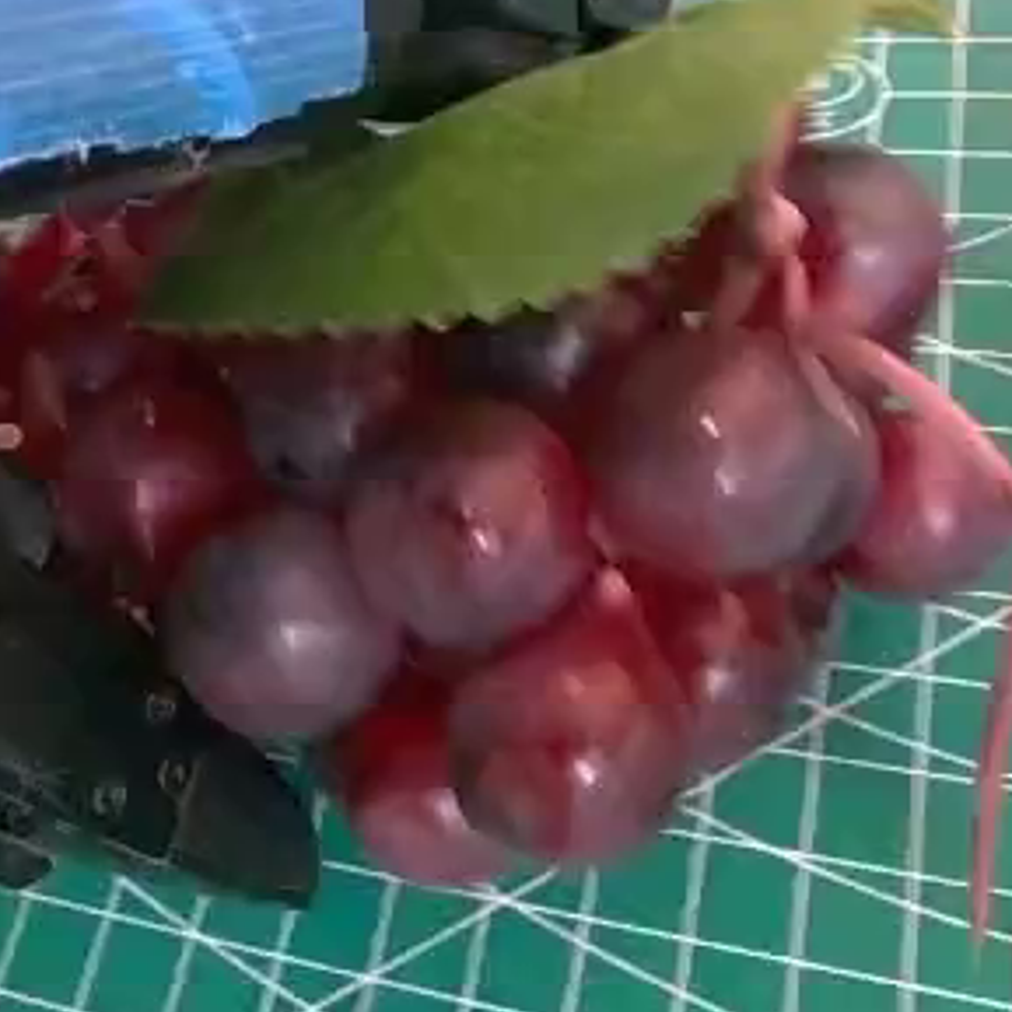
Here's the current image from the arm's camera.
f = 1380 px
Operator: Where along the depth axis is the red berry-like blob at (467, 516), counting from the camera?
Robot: Its depth is about 10.0 cm.
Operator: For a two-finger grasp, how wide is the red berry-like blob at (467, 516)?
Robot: 1.8 cm, roughly.
